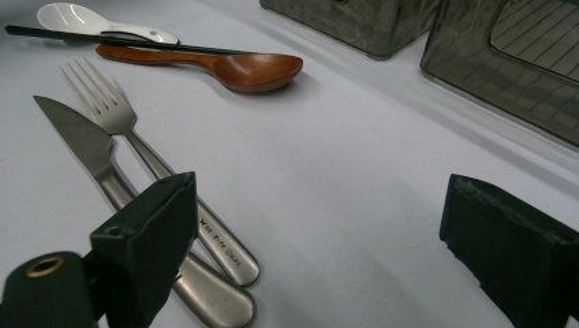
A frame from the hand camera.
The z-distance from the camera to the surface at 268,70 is 7.6 in.
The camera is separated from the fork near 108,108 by 8.0 in.
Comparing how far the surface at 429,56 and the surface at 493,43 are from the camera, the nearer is the surface at 493,43.
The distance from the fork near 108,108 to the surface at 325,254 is 7.0 in.
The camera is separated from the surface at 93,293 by 2.2 in.
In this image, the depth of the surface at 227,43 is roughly 9.7 in.
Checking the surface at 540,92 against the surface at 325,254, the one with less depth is the surface at 325,254.
